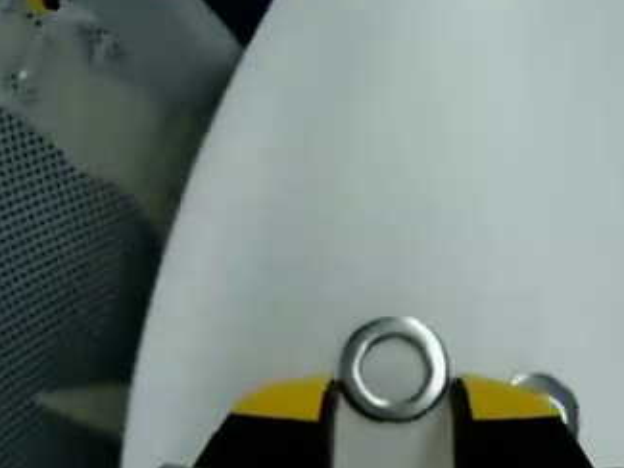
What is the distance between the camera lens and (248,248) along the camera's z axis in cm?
15.4

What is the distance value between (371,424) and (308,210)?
0.268ft

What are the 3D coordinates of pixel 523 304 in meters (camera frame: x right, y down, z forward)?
(0.072, 0.026, 0.126)

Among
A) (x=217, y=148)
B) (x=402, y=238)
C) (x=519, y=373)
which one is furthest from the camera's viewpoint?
(x=217, y=148)

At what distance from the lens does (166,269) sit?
157 millimetres

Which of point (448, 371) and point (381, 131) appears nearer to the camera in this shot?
point (448, 371)

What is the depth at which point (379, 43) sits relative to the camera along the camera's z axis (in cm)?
18.6

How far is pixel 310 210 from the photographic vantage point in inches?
6.12

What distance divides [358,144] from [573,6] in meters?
0.17

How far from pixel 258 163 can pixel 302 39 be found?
0.258 feet

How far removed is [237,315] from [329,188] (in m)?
0.06

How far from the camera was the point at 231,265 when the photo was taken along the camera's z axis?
152 millimetres

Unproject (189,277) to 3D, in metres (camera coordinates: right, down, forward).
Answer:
(-0.048, 0.017, 0.154)

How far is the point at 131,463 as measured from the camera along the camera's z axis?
128 mm

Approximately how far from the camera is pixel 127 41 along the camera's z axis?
0.533ft

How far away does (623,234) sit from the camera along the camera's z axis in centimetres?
12.6

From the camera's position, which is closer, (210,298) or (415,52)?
(210,298)

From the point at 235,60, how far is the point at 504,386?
19.8 cm

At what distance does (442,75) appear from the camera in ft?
0.56

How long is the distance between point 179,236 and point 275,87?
0.271ft

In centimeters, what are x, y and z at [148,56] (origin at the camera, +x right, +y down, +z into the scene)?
(-8.3, -8.3, 17.3)

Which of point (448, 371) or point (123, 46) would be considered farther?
point (123, 46)

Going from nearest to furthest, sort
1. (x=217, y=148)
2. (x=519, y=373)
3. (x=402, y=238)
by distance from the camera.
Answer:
(x=519, y=373)
(x=402, y=238)
(x=217, y=148)
